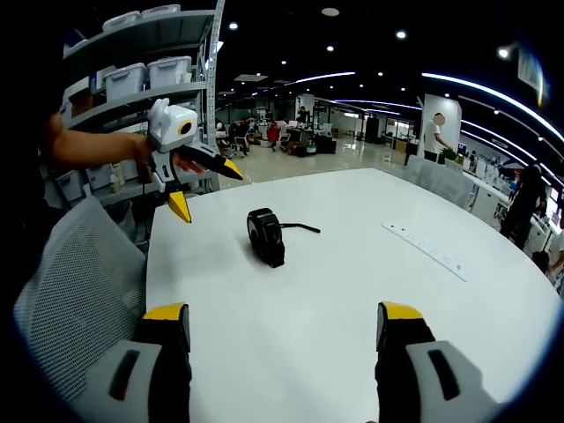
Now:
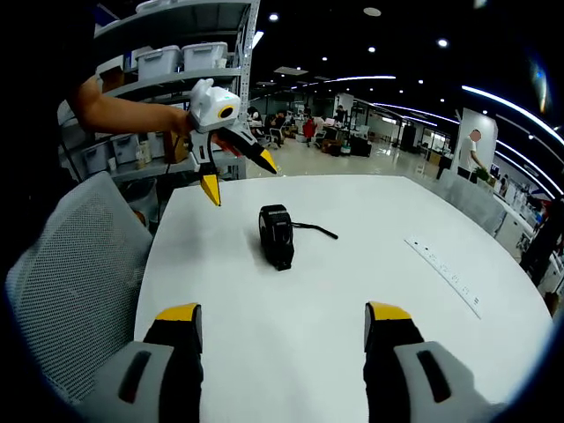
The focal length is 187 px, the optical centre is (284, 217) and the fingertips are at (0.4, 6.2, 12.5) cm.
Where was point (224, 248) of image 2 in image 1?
[217, 256]
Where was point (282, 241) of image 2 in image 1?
[273, 240]
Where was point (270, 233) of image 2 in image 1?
[262, 234]
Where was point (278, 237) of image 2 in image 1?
[269, 237]
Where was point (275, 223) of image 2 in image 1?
[265, 224]
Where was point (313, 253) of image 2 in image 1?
[301, 249]
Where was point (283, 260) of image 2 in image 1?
[277, 257]
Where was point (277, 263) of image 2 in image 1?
[271, 260]
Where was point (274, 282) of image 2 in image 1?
[269, 281]
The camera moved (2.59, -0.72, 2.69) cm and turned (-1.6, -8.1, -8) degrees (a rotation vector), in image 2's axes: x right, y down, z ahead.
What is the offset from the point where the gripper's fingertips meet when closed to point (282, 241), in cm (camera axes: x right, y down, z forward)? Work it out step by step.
In image 1: (273, 240)
Lens distortion: small
With the camera's turn undone = (273, 240) rotated by (1.6, 8.1, 8) degrees = (297, 235)
Shift in x = 297 - 282 = 15 px
Pixels from centre = 297 - 284 = 13 px
Depth = (focal length * move right - pixels from centre * move ahead) / shift = (187 * 2.59 - 13 * 2.69) / 15 = (484.33 - 34.97) / 15 = 449.36 / 15 = 30.0 cm
Right of the camera = (x - centre x) * depth / focal length = (282 - 284) * 30.0 / 187 = -0.3 cm
Down from the camera = (y - centre y) * depth / focal length = (241 - 217) * 30.0 / 187 = 3.9 cm
Offset = (right, down, depth) - fingertips = (-0.3, 3.9, 30.0) - (0.4, 6.2, 12.5) = (-0.7, -2.3, 17.5) cm
Would closing now pinch that exact spot? no
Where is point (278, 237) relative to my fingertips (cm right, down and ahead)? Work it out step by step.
In image 1: (269, 237)
Lens distortion: small
With the camera's turn undone = (269, 237) rotated by (1.6, 8.1, 8) degrees = (293, 231)
Shift in x = 293 - 278 = 15 px
Pixels from centre = 293 - 284 = 9 px
Depth = (focal length * move right - pixels from centre * move ahead) / shift = (187 * 2.59 - 9 * 2.69) / 15 = (484.33 - 24.21) / 15 = 460.12 / 15 = 30.7 cm
Right of the camera = (x - centre x) * depth / focal length = (278 - 284) * 30.7 / 187 = -1.0 cm
Down from the camera = (y - centre y) * depth / focal length = (237 - 217) * 30.7 / 187 = 3.3 cm
Offset = (right, down, depth) - fingertips = (-1.0, 3.3, 30.7) - (0.4, 6.2, 12.5) = (-1.4, -2.9, 18.2) cm
Would closing now pinch that exact spot? no
